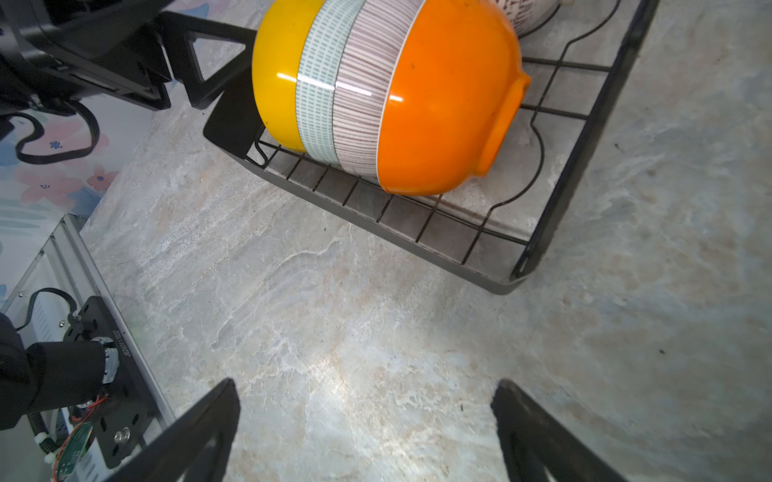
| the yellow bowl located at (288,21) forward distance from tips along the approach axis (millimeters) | 140 |
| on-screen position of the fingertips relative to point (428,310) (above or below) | below |
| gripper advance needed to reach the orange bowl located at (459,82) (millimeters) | 94 |
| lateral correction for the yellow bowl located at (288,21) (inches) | 2.0 left |
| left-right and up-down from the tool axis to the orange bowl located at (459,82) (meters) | 0.045 right, 0.094 up |
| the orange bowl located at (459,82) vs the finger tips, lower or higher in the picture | higher |
